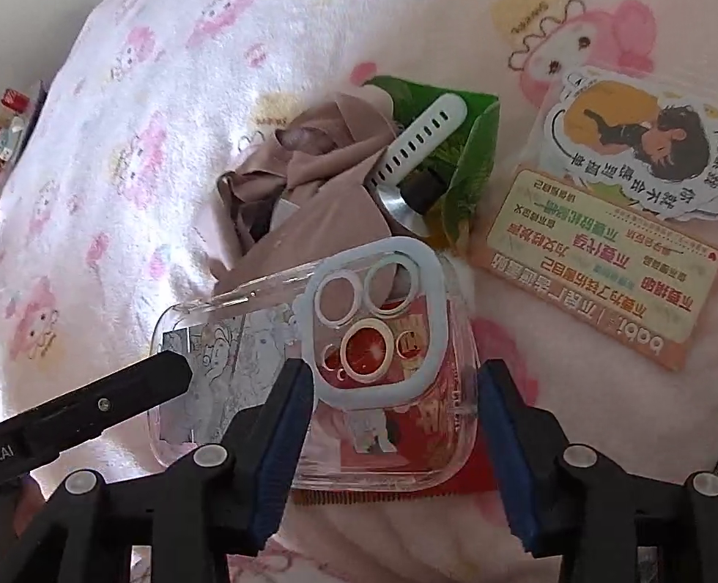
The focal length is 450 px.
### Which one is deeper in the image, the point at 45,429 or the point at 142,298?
the point at 142,298

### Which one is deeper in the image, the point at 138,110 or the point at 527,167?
the point at 138,110

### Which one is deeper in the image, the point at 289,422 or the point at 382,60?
the point at 382,60

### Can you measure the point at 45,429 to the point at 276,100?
0.242 metres

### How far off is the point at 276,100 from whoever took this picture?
0.282 metres

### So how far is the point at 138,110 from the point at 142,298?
0.198 metres

